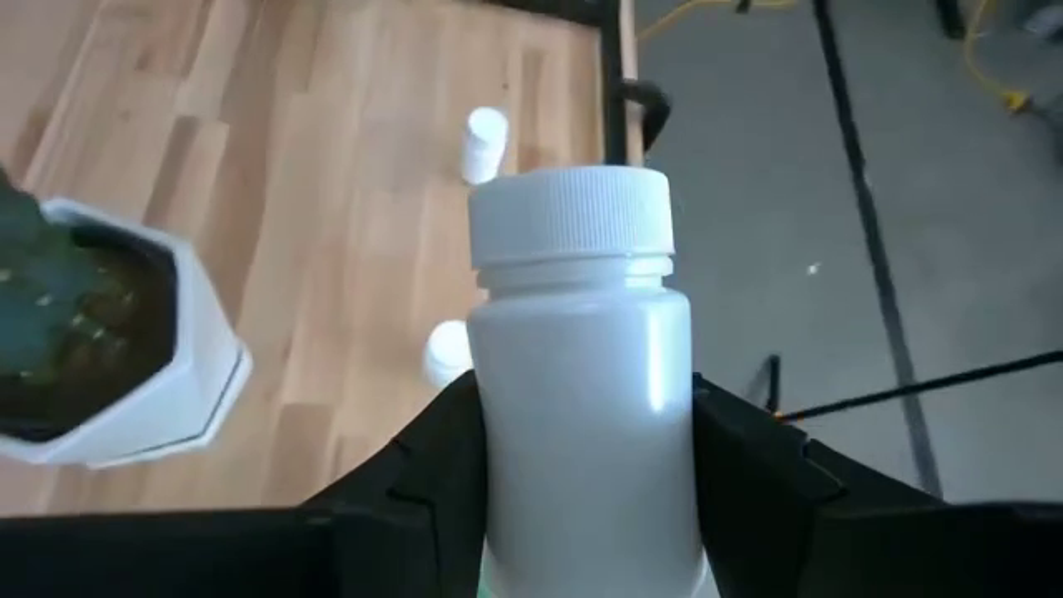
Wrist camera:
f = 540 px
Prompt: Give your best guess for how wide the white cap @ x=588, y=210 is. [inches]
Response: 0.5 in.

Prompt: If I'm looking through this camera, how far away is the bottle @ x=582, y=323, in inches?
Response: 3.0 in.

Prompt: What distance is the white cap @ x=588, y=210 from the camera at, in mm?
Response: 77 mm.

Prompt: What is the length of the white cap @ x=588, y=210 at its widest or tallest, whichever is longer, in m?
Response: 0.031 m.

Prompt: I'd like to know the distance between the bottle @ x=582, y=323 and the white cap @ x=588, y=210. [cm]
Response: 1.6 cm.

